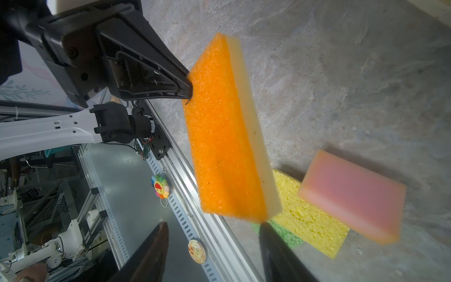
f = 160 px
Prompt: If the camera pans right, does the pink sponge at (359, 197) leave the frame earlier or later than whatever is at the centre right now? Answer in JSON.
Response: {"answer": "later"}

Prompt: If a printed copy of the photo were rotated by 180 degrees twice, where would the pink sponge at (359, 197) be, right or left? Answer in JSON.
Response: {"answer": "right"}

